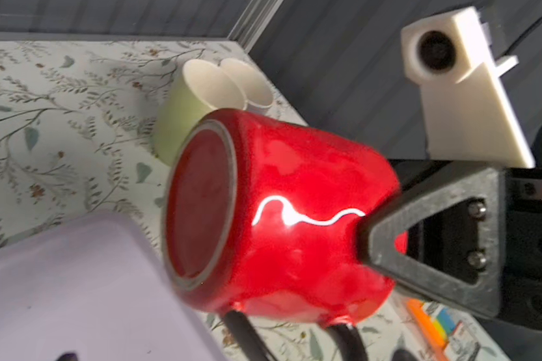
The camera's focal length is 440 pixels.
Question: Is the mug located at x=274, y=188 small enough across to fit between gripper fingers set to 64 millimetres?
Answer: No.

Question: Looking at the picture, would you say the mug located at x=274, y=188 is left or right of the handle located at x=356, y=348?
Answer: Left.

Question: To place the handle located at x=356, y=348 at the mug located at x=274, y=188, would a person move it down or up in the picture?
Answer: Up.

